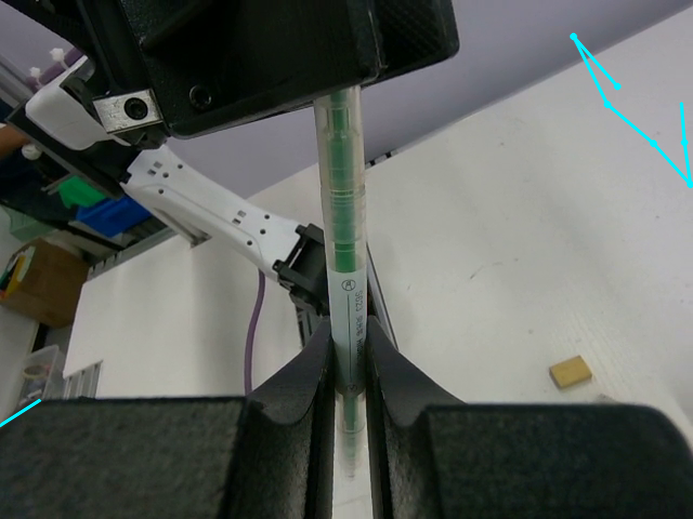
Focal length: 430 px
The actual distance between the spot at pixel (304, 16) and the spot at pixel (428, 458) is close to 7 centimetres.
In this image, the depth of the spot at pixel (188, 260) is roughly 75 centimetres.
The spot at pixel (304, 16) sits 7 centimetres from the camera.
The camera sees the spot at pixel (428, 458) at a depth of 3 centimetres.
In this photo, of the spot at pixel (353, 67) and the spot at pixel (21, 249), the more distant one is the spot at pixel (21, 249).
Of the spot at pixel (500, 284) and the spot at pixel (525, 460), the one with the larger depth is the spot at pixel (500, 284).
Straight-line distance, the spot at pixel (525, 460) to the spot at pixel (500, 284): 50 centimetres.
